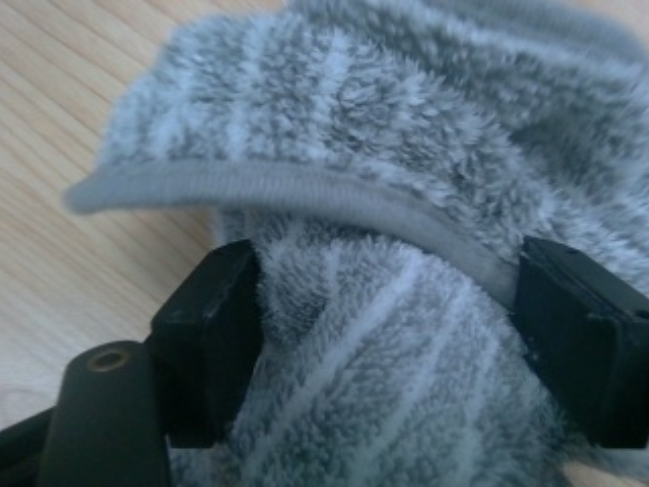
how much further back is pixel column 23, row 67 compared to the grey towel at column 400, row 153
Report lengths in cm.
About 6.4 cm

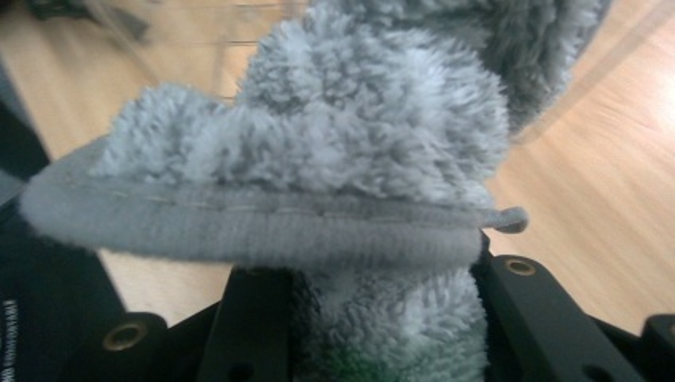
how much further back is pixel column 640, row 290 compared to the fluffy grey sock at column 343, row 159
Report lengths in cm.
About 16.6 cm

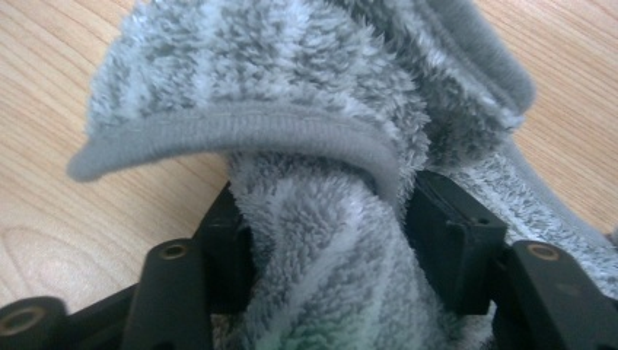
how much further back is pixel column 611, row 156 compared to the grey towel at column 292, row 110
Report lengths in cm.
About 6.4 cm

